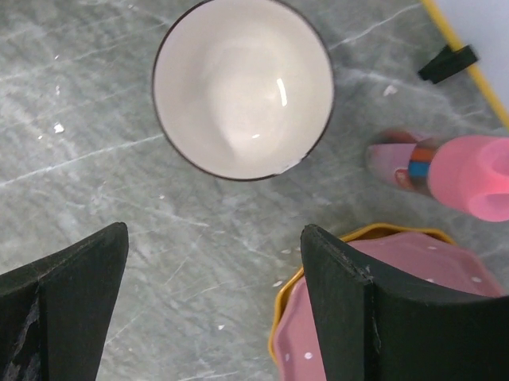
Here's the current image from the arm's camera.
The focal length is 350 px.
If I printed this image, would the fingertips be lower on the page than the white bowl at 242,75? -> yes
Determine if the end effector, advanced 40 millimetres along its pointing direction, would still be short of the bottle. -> no
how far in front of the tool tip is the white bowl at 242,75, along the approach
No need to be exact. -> approximately 154 millimetres
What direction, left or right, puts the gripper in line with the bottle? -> right
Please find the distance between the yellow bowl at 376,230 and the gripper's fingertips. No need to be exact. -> approximately 179 millimetres
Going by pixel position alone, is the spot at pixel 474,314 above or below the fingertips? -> below
